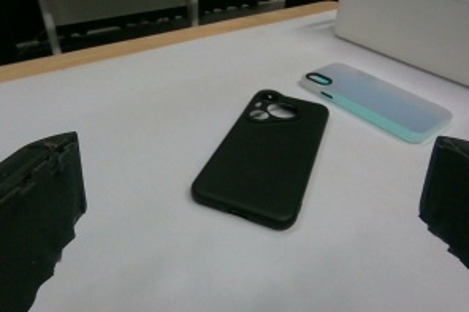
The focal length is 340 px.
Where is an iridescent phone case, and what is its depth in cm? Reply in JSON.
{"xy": [387, 106], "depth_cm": 34.9}
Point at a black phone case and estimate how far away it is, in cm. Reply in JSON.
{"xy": [251, 179], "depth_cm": 25.1}
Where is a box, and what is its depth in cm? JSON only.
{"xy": [466, 27], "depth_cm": 37.1}
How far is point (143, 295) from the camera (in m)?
0.189
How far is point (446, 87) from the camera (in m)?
0.396
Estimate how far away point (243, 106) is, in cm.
35.1
